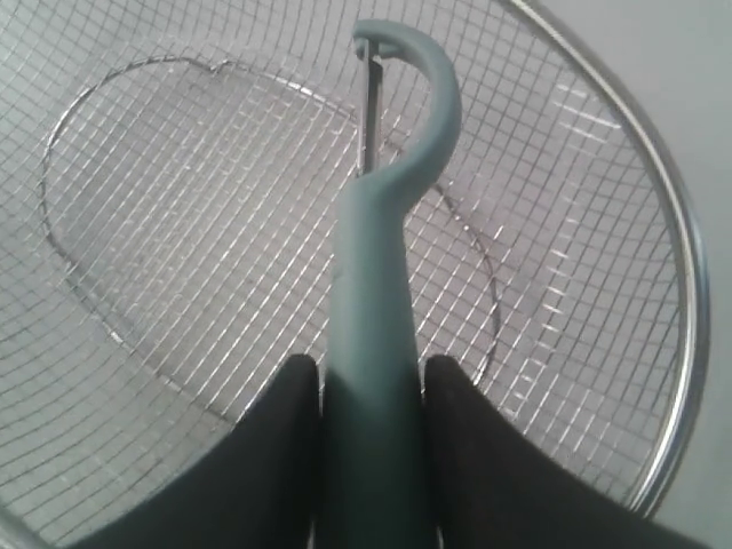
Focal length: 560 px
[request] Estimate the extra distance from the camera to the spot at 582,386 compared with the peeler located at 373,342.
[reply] Subtracting the depth of the peeler located at 373,342 from that of the spot at 582,386 gives 0.098 meters.
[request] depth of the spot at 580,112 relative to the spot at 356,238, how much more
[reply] The range offset of the spot at 580,112 beyond the spot at 356,238 is 0.103 meters.
